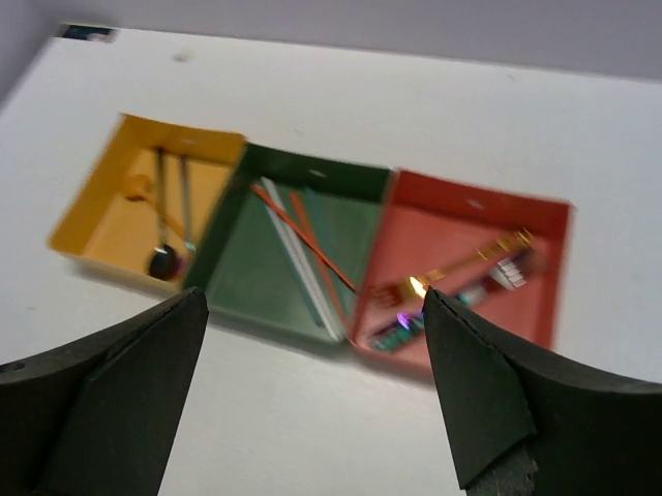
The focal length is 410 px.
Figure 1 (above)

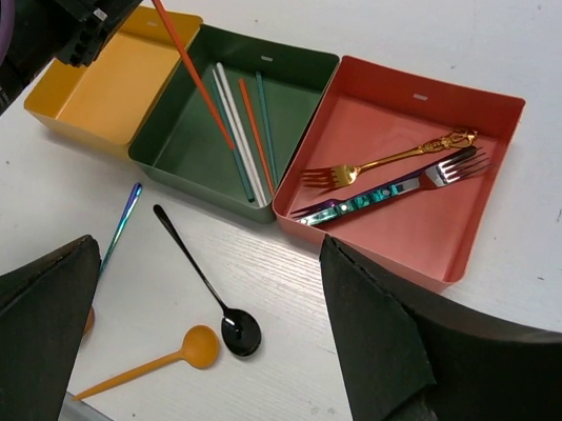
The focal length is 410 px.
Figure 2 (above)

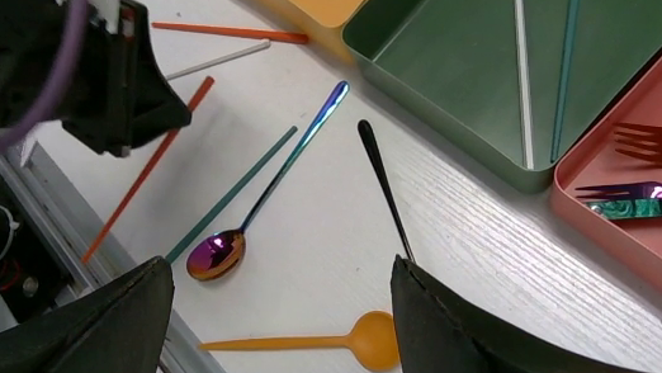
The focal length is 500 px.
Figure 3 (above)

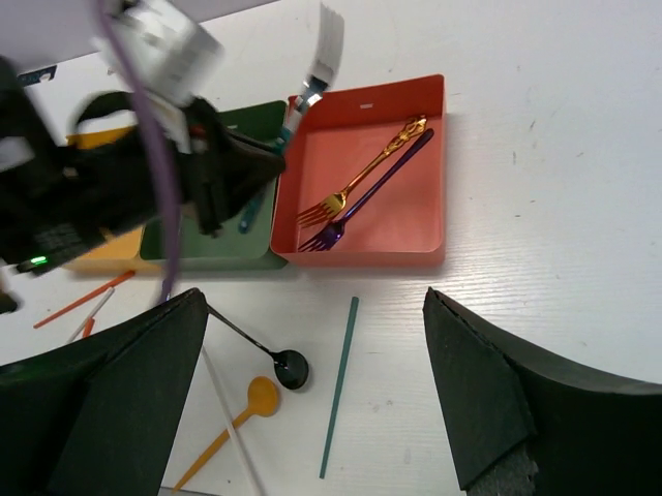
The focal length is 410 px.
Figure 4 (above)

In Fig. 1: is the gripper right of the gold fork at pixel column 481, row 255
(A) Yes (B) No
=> (B) No
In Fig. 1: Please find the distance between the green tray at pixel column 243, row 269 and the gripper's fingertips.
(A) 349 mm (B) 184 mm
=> (A) 349 mm
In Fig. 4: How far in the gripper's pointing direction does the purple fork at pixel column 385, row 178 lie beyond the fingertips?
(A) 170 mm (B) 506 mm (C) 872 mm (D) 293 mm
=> (D) 293 mm
